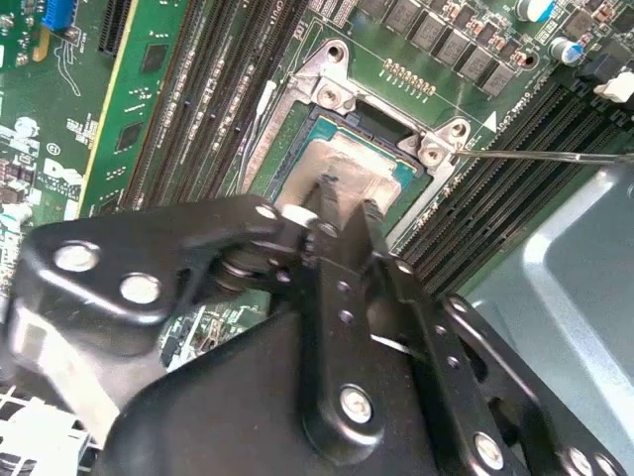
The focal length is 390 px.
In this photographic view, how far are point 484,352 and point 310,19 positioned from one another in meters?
0.117

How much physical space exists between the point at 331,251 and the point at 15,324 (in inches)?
2.80

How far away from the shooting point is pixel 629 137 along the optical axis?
0.153 metres

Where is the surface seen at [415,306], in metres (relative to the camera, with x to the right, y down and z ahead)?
(0.026, 0.018, 0.101)

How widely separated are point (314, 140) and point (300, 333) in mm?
90

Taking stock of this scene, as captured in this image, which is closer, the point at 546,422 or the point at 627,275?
the point at 546,422

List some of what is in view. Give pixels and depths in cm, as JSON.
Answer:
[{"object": "cpu", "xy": [357, 164], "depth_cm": 15.3}]

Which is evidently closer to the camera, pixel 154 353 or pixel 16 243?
pixel 154 353

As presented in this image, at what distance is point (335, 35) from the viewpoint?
0.440 ft

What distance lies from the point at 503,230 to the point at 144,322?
163 mm

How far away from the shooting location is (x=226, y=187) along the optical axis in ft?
0.550

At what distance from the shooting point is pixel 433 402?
76mm

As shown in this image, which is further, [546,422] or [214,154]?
[214,154]

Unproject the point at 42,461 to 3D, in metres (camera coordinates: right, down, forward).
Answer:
(-0.152, 0.125, 0.217)

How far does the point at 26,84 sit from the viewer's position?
145 millimetres

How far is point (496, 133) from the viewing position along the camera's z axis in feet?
0.505

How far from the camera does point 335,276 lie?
9.3 centimetres

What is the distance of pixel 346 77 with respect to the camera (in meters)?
0.140
